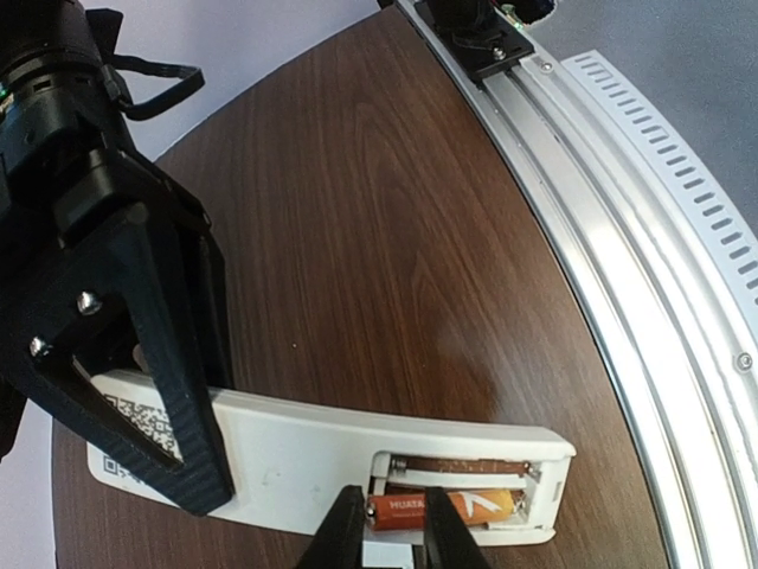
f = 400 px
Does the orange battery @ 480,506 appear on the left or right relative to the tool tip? right
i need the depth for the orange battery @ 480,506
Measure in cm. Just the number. 10.3
